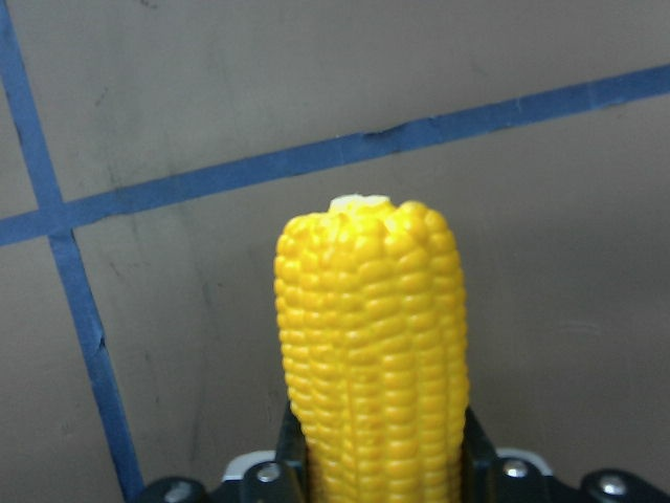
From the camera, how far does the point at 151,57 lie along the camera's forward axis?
0.18m

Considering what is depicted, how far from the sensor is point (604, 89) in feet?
0.56

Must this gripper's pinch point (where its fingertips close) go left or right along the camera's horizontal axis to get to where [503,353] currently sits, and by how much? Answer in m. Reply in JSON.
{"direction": "right", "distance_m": 0.049}

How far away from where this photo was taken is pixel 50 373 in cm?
19.0

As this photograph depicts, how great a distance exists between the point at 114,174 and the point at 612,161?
0.597 ft

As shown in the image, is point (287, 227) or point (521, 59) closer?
point (287, 227)

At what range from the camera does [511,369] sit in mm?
182

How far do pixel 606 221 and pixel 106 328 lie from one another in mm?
192

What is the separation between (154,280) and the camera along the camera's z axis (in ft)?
0.61

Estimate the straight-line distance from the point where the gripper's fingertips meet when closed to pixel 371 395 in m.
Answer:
0.05

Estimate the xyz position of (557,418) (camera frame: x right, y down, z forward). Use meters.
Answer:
(0.083, 0.064, 0.184)

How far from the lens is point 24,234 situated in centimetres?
18.5

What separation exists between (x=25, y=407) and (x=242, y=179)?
127 mm

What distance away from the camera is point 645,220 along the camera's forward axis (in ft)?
0.57

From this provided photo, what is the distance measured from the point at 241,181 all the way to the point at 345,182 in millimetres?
39

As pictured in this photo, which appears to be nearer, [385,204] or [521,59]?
[385,204]

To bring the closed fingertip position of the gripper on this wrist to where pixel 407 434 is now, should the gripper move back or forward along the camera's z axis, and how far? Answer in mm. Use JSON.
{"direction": "back", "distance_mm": 40}

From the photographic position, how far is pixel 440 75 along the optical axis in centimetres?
17.2

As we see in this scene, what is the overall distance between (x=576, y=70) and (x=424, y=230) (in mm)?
101

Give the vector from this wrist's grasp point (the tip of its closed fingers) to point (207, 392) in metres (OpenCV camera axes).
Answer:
(-0.063, -0.003, 0.028)

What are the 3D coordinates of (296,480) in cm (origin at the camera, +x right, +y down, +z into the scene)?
(-1.0, 5.3, 11.1)

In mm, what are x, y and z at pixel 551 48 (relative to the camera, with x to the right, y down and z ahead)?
(74, -71, 169)

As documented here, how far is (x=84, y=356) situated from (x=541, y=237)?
0.18m

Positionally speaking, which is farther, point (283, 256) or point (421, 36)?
point (421, 36)

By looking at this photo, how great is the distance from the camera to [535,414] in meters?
0.18
